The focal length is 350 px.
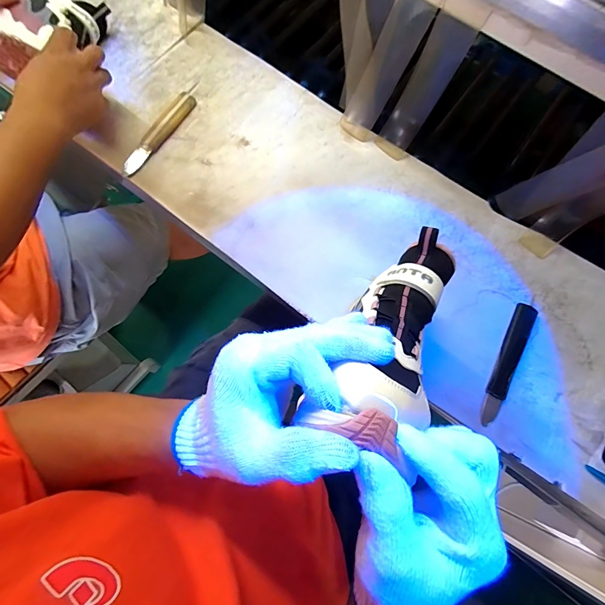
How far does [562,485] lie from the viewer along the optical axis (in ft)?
1.397

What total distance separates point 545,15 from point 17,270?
2.479 feet

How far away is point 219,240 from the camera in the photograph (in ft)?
1.630

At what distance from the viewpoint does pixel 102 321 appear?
694mm

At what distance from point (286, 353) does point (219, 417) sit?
0.061 metres

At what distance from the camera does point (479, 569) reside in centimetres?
20.5

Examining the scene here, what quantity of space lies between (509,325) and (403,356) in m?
0.272

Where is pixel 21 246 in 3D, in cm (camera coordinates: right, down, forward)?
(-45.9, -9.1, 57.6)

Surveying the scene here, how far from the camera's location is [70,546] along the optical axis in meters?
0.236

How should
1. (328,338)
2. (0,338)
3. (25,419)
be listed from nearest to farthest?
(328,338) < (25,419) < (0,338)

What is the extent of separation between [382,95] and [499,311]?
34.0cm

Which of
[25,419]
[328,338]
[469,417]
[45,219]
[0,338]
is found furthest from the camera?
[45,219]

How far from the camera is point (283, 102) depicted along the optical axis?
1.838 feet

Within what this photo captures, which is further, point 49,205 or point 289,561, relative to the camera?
point 49,205

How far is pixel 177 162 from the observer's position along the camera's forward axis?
0.529 m

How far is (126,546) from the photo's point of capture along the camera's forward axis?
252 mm

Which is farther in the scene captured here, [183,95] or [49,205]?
[49,205]

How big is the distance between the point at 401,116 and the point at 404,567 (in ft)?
1.890

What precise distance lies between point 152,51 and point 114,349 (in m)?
0.730

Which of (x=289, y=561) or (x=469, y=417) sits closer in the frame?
(x=289, y=561)

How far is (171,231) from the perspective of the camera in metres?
0.839

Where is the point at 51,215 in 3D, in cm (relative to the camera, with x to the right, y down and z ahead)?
(-45.9, -15.9, 64.5)

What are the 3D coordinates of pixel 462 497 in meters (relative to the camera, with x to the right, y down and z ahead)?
(0.089, 0.109, 0.197)
